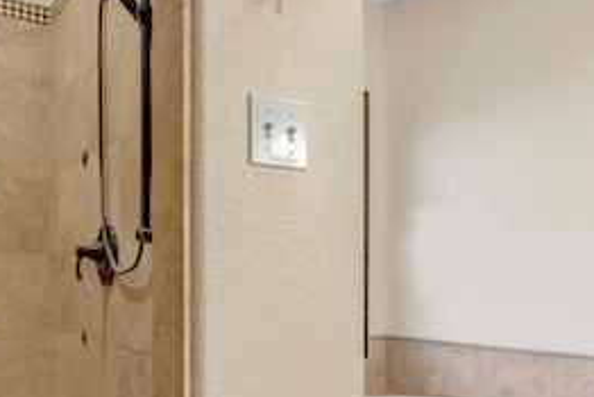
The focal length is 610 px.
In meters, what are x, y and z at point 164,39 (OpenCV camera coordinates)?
(-0.22, -0.26, 1.03)

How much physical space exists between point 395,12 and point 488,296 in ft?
5.32

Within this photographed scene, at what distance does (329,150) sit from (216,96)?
24cm

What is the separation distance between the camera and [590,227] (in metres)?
2.69

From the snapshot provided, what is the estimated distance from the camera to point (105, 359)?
155 cm

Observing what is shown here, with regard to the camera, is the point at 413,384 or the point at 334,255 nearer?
the point at 334,255

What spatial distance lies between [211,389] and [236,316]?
0.12m

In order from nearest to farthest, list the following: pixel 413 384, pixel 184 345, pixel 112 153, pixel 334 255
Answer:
pixel 184 345 < pixel 334 255 < pixel 112 153 < pixel 413 384

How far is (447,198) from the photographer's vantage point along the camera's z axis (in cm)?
320

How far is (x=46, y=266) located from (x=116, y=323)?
70 cm

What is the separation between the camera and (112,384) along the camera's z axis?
1.50 metres

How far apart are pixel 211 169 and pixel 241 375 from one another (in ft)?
1.09

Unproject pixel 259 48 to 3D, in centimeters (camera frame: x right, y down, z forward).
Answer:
(-7, -24, 104)

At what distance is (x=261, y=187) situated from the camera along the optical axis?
1.01 m

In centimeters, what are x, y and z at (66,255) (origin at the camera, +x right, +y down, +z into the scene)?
(-77, 19, 194)

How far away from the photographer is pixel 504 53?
10.1ft

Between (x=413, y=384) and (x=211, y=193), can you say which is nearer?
(x=211, y=193)

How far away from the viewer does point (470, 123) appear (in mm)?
3161

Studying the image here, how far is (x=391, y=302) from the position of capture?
3.38m

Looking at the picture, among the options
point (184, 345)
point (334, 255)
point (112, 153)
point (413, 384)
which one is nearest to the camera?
point (184, 345)

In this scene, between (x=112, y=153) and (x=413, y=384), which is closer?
(x=112, y=153)

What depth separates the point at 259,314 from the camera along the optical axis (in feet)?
3.21

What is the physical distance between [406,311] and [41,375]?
1.98 metres
